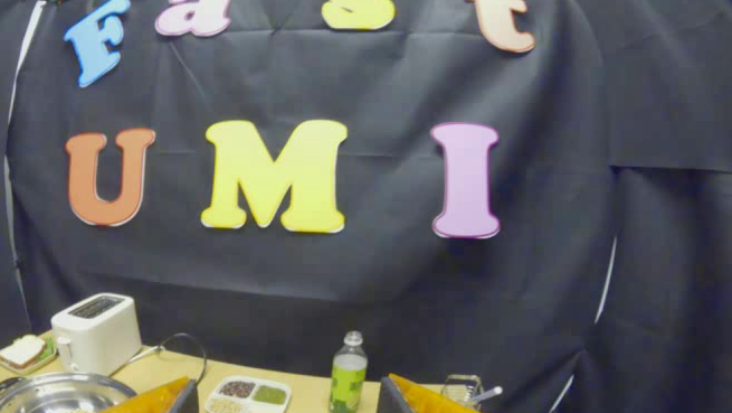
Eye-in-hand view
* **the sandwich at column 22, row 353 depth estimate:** 44.1 centimetres.
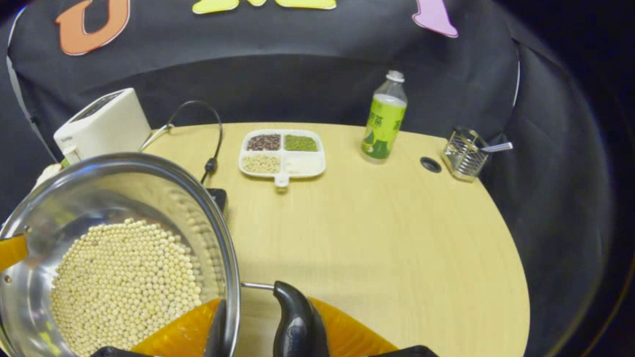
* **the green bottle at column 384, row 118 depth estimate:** 40.8 centimetres.
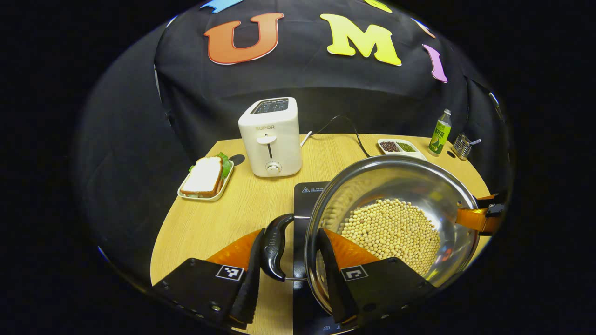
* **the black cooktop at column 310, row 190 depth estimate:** 24.3 centimetres.
